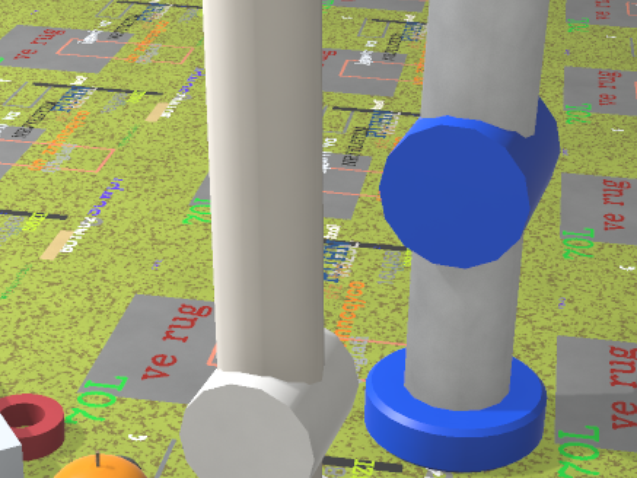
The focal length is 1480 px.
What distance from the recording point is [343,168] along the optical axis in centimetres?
149.8

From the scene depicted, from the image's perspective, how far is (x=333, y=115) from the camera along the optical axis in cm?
163.5

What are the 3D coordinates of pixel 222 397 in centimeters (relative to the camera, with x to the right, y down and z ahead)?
(-5.4, 8.9, 83.1)

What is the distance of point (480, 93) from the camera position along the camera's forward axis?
91.9 centimetres

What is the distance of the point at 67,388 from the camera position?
3.599ft

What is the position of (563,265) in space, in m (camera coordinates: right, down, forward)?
(0.216, 0.024, 1.307)

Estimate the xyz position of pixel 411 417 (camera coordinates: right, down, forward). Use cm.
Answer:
(6.3, 12.1, 100.7)

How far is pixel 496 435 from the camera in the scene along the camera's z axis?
997 mm

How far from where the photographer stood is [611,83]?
5.775ft

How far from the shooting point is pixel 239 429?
837 mm

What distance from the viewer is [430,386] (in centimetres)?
101.6

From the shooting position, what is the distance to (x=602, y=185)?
1475 millimetres
